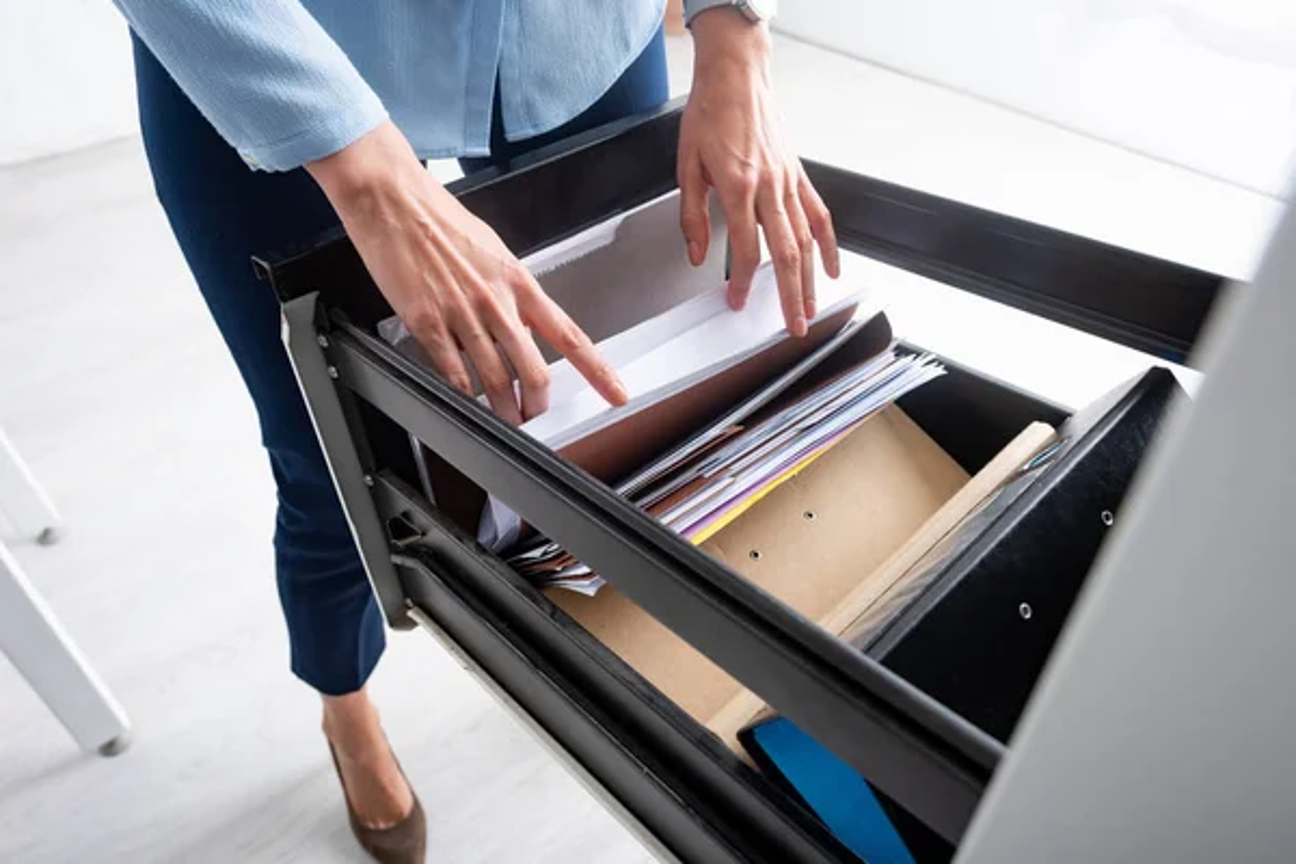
What distance separates the white paper at (675, 355) from the camera? A rough figure will do. 85 cm.
